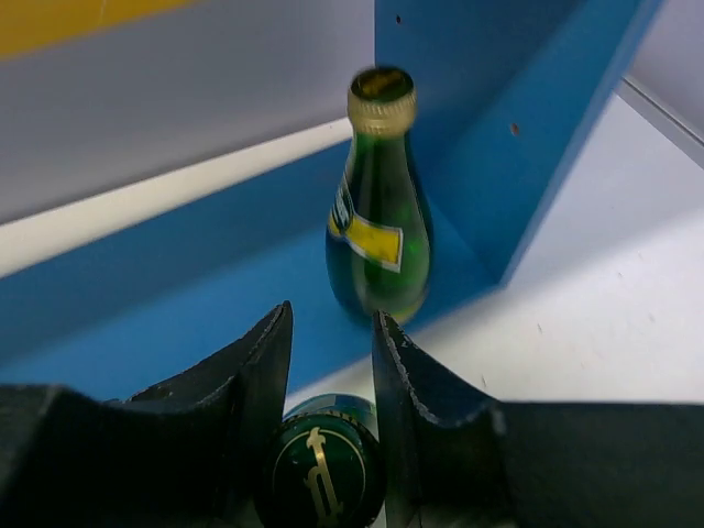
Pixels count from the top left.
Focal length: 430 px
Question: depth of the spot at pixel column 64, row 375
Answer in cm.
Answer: 31.1 cm

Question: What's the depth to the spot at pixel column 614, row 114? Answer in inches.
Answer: 17.1 in

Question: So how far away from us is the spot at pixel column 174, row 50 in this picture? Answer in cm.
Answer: 33.5 cm

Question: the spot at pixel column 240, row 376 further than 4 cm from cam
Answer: yes

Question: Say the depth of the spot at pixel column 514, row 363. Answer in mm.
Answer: 309 mm

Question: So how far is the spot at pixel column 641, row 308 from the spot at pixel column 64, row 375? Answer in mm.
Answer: 434 mm

